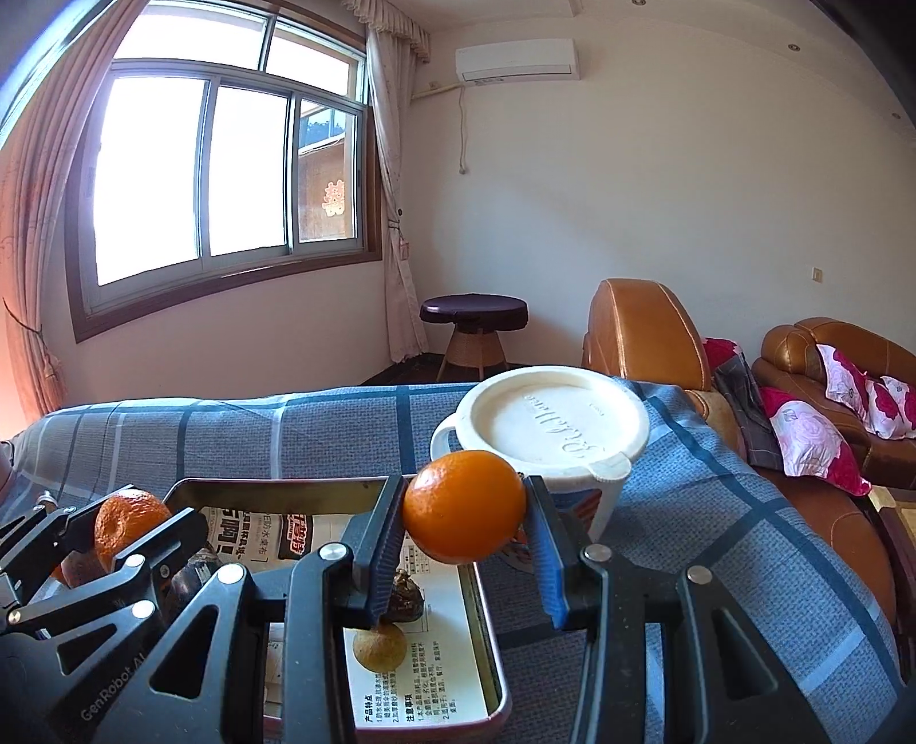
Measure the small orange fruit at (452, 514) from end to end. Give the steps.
Actual size ≈ 3.8 cm
Edges: (415, 543), (513, 468)
Size in the image = √((513 − 415)² + (543 − 468)²) = 123 px
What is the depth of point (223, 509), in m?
0.20
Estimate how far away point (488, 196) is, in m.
2.04
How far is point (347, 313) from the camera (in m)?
1.93
